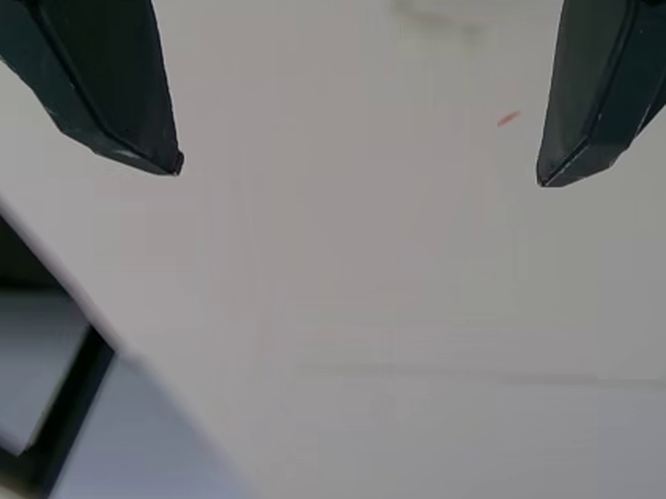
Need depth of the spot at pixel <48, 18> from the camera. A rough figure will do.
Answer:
3 inches.
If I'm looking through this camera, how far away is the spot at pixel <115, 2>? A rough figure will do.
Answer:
4 inches.
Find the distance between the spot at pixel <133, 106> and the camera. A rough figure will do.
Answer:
4 inches.
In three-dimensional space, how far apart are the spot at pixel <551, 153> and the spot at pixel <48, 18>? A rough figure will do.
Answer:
3 inches.
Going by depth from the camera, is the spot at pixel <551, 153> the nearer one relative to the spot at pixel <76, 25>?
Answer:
No.
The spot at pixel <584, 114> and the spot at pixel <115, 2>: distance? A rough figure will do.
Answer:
3 inches.
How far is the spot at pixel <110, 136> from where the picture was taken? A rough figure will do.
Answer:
4 inches.
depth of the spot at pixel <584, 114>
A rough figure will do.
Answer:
3 inches.
